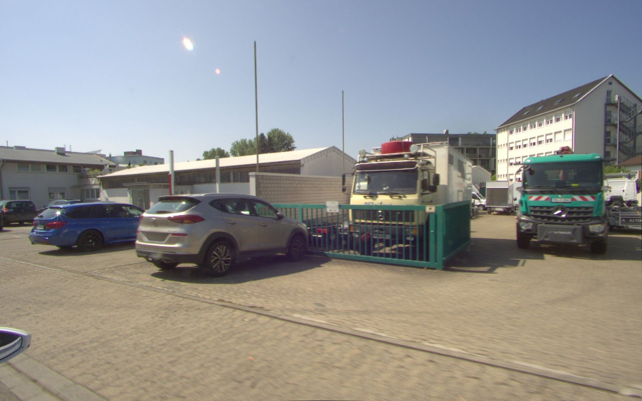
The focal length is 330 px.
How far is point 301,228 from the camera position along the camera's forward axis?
8.86 m

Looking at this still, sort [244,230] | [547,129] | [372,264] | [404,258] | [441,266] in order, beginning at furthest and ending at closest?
[547,129] > [404,258] > [372,264] > [441,266] > [244,230]

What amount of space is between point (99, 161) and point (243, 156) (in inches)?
842

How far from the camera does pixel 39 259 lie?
27.7 ft

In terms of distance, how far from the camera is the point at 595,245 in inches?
416

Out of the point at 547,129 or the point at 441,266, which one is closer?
the point at 441,266

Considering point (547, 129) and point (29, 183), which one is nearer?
point (29, 183)

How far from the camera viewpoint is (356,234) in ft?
30.5

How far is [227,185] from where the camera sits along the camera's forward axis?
25.3 meters

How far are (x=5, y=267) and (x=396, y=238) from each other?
932 cm

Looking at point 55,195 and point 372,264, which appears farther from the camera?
point 55,195

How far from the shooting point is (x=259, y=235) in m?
7.42

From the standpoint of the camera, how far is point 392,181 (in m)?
11.0

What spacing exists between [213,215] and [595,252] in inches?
468

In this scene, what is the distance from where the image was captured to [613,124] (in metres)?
52.1

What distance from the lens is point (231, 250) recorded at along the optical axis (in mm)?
6674

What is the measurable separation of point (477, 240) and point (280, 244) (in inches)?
414

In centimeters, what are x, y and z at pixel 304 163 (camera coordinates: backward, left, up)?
(-2148, 111, 269)

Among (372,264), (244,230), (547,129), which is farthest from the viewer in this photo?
(547,129)

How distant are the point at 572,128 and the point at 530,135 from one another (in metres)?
9.34

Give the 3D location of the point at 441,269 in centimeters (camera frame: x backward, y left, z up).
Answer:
(-775, -284, -142)

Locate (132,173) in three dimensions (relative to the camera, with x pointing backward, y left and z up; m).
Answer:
(-31.28, 17.99, 3.06)

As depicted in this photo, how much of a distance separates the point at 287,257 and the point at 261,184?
3.41 meters
